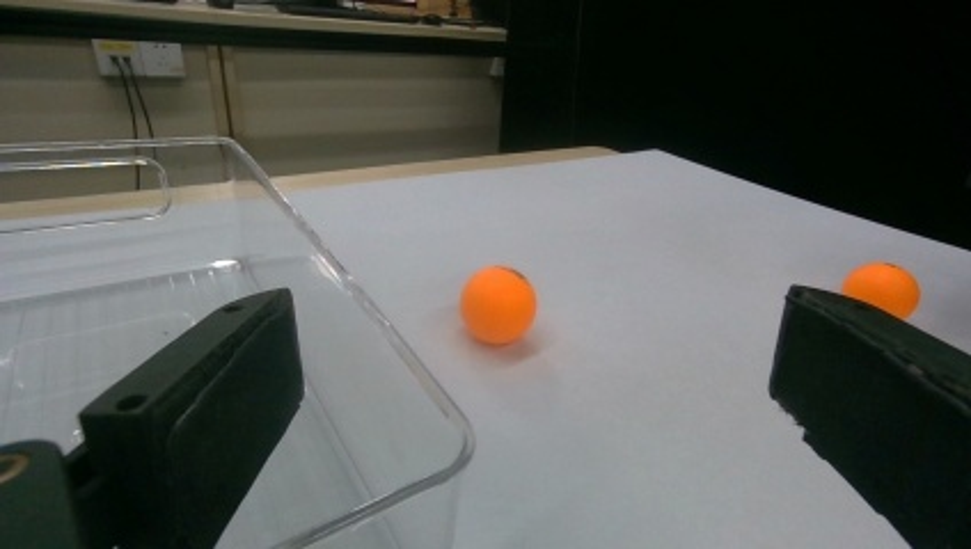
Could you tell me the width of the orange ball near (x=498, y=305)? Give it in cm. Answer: Roughly 3.8 centimeters.
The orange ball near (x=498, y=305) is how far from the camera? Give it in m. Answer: 0.245 meters.
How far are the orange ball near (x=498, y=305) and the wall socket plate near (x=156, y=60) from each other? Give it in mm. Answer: 1334 millimeters or so.
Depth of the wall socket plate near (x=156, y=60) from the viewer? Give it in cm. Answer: Depth: 117.8 centimeters.
